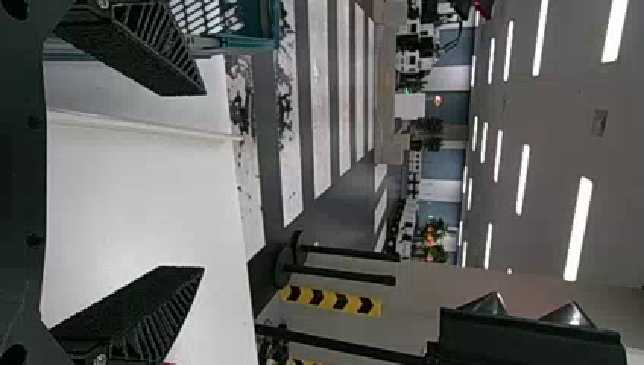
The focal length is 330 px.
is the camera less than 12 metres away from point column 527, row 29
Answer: Yes
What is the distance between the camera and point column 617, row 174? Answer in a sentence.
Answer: I'd estimate 2.91 metres.
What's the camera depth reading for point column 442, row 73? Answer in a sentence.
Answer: The depth is 13.18 metres.
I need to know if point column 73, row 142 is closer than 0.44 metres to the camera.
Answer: Yes
